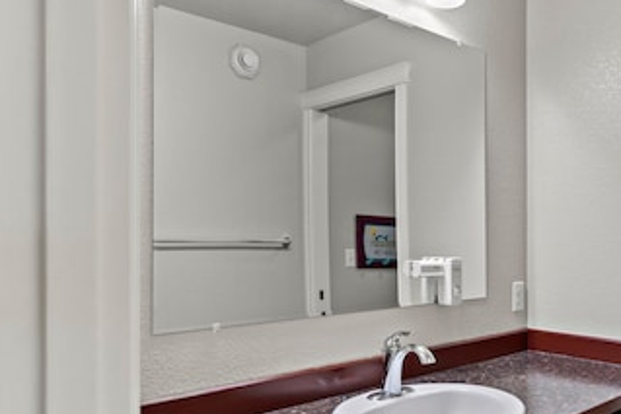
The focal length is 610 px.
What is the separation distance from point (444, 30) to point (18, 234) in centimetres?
178

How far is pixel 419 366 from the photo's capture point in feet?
6.11

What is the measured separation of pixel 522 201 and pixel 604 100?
1.57ft

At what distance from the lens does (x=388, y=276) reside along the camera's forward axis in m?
1.85

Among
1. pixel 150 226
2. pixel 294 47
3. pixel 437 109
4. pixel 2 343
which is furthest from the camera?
pixel 437 109

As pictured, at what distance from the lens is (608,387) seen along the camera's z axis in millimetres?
1676

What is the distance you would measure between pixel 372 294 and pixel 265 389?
451 mm

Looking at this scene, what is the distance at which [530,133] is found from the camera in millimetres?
2306

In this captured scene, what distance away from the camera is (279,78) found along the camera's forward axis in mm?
1664

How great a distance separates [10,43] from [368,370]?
1.41 m

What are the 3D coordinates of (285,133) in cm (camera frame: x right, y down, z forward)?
(-6, -19, 166)

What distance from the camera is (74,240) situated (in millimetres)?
571

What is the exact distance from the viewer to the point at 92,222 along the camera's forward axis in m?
0.58

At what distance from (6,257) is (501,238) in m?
1.91

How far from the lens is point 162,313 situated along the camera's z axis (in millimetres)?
1426

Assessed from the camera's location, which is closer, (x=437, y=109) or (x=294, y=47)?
(x=294, y=47)

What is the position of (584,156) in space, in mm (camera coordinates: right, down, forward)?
(1003, -186, 2108)

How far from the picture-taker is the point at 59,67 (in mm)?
571

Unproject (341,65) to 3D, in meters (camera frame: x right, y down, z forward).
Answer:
(0.10, -0.40, 1.78)

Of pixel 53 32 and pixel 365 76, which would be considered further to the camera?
pixel 365 76

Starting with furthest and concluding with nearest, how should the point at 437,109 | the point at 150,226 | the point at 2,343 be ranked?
the point at 437,109 > the point at 150,226 > the point at 2,343

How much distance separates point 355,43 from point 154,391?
1088 millimetres

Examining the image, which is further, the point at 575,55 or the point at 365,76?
the point at 575,55
